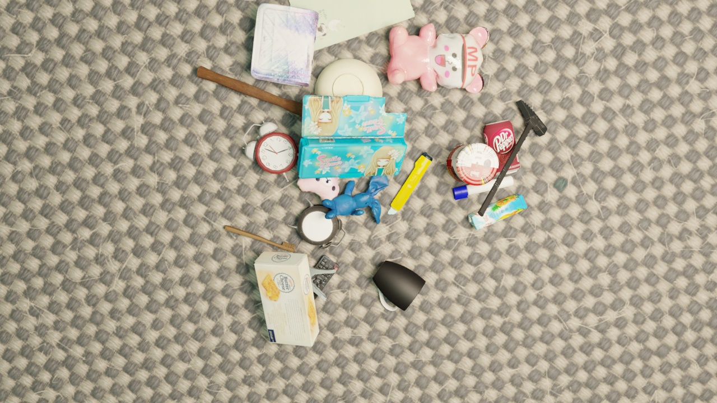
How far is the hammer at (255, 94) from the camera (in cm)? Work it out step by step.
Opposite edges: (196, 70), (301, 110)
Physical size across the view: about 24.1 cm
Size in the image = sqrt((301 - 196)^2 + (110 - 70)^2) = 112 px
Focal length: about 510 px
Distance = focal length * physical size / size in the image = 510 * 24.1 / 112 = 109.7 cm
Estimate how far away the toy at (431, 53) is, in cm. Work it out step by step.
Opposite edges: (390, 58), (483, 58)
Physical size across the view: about 20.0 cm
Size in the image = 483 - 390 = 93 px
Distance = focal length * physical size / size in the image = 510 * 20.0 / 93 = 109.7 cm
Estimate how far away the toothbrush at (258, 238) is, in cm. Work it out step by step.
Opposite edges: (224, 225), (295, 249)
Physical size across the view: about 17.0 cm
Size in the image = sqrt((295 - 224)^2 + (249 - 225)^2) = 75 px
Distance = focal length * physical size / size in the image = 510 * 17.0 / 75 = 115.6 cm
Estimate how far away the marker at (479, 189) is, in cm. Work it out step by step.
Opposite edges: (453, 194), (513, 181)
Physical size across the view: about 14.0 cm
Size in the image = sqrt((513 - 453)^2 + (194 - 181)^2) = 61 px
Distance = focal length * physical size / size in the image = 510 * 14.0 / 61 = 117.0 cm
